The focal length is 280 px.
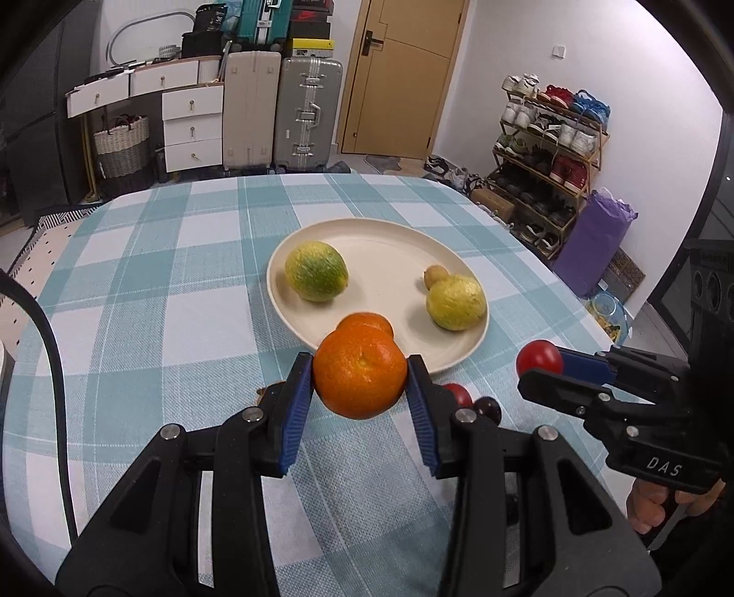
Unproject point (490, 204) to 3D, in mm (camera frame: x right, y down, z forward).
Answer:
(971, -619, 1863)

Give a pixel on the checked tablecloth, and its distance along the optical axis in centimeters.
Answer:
(184, 322), 24.9 centimeters

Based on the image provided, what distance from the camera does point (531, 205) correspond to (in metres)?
1.755

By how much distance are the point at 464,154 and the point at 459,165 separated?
14.1cm

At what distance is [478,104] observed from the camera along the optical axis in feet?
7.578

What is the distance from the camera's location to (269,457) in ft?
0.203

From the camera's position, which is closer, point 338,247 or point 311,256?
point 311,256

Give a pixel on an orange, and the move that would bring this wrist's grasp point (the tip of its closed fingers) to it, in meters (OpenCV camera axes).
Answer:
[360,378], offset (0.001, -0.002, -0.032)

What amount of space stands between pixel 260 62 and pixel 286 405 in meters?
2.091

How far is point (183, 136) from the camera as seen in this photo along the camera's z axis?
148.6 centimetres

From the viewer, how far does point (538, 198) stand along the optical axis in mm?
1755

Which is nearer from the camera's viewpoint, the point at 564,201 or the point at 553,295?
the point at 553,295

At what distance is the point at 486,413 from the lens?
203 mm

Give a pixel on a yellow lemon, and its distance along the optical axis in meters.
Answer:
(455, 302), 0.267 meters

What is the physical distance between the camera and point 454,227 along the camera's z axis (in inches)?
20.27

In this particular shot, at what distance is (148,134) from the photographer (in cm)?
139.8

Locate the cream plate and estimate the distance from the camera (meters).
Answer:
[390,244], 0.400 meters

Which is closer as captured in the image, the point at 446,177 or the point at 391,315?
the point at 391,315

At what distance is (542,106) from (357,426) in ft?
7.610

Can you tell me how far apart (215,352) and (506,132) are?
2.655 m

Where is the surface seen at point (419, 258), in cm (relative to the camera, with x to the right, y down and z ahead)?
(8.5, -4.2, 39.1)

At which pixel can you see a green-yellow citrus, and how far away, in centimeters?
(317, 272), 26.5 centimeters
